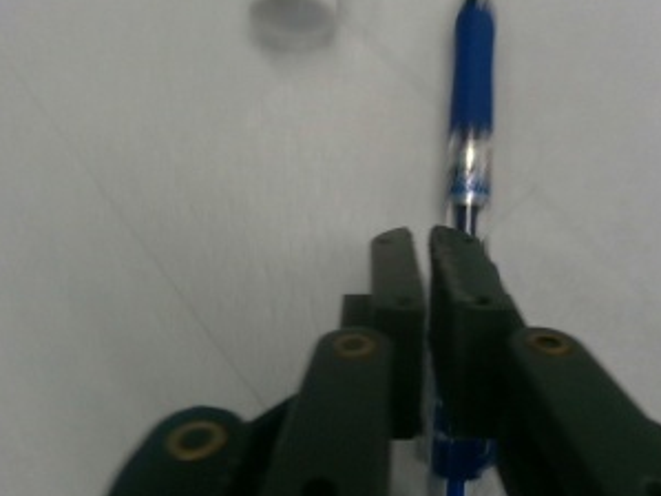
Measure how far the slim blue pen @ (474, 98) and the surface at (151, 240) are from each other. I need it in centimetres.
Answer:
10.2
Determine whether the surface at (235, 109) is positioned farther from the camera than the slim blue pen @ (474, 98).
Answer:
yes
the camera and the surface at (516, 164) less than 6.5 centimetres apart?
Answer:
no
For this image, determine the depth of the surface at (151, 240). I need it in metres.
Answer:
0.147
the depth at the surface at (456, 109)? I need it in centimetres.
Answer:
13.2
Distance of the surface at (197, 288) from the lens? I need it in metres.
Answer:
0.141
